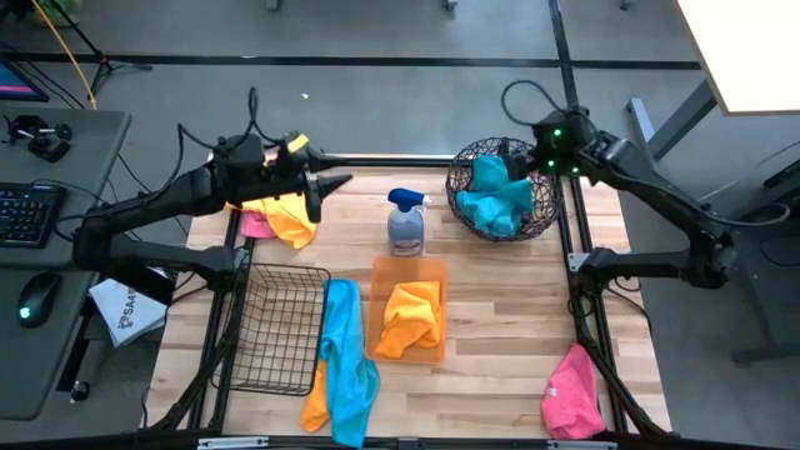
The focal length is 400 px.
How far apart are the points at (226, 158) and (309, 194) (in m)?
0.14
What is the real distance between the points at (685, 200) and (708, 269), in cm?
12.1
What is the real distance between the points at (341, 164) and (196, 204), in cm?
26.1
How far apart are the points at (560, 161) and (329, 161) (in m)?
0.44
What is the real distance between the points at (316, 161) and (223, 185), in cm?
17.3
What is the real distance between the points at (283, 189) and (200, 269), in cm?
34.5
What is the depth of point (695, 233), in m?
0.65
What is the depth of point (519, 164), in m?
0.80
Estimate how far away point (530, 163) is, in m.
0.82
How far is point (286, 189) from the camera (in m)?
0.70
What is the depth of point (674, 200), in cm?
65.4
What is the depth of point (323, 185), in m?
0.69
